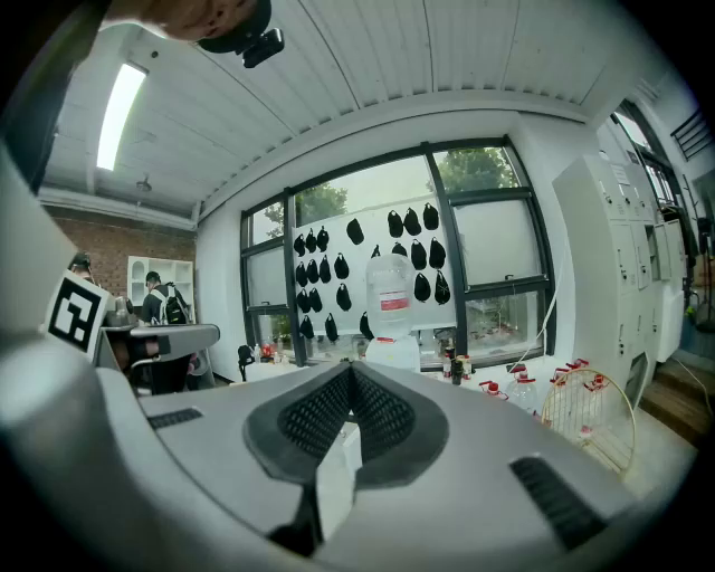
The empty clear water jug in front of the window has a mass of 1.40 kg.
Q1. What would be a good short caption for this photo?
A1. Gripper view of a room with a large window

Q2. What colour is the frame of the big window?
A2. The window frame is dark grey or black.

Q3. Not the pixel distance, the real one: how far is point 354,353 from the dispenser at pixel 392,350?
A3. approximately 0.92m

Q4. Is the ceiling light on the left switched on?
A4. Yes, it is lit.

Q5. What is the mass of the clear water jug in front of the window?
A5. The clear water jug has a mass of 1.40 kg.

